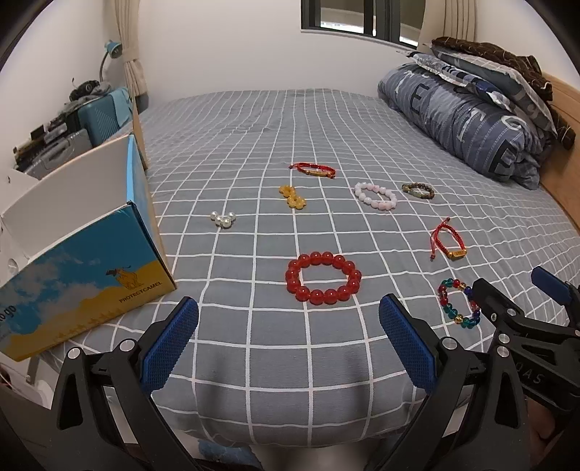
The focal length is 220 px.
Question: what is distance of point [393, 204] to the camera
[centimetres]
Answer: 31.9cm

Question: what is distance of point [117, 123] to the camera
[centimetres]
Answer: 82.7cm

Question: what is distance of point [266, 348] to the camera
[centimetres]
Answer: 16.5cm

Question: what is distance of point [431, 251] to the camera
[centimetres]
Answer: 25.7cm

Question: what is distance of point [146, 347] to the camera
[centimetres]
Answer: 6.3cm

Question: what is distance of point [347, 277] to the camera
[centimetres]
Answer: 22.8cm

